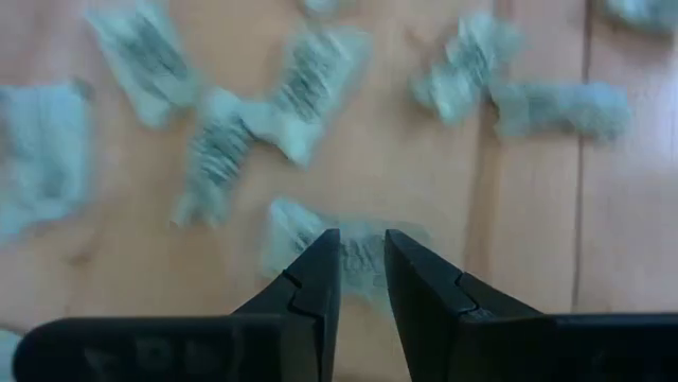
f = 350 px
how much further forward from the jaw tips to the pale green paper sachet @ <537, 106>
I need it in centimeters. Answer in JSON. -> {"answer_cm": 4.1}
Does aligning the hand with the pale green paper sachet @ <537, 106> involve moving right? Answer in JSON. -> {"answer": true}
